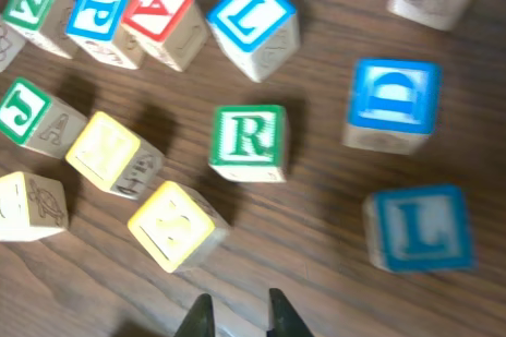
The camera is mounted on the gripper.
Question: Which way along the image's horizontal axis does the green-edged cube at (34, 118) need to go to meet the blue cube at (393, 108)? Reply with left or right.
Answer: right

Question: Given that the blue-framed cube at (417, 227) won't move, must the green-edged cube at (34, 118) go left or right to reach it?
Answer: right

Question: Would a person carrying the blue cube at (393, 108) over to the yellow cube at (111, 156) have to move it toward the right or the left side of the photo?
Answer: left

